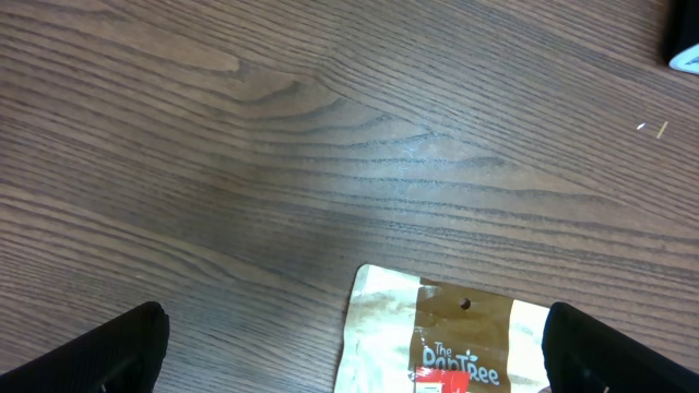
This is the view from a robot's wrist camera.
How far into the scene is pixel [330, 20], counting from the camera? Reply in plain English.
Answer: Looks like 232 millimeters.
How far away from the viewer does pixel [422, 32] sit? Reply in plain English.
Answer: The depth is 238 millimeters.
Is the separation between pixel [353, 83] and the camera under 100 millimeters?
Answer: No.
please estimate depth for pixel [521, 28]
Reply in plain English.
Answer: The depth is 243 millimeters.
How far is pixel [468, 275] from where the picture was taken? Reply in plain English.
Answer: About 251 millimeters.
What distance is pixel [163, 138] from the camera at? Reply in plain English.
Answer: Depth: 228 millimeters.
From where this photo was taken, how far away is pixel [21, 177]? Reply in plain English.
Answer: That's 223 millimeters.
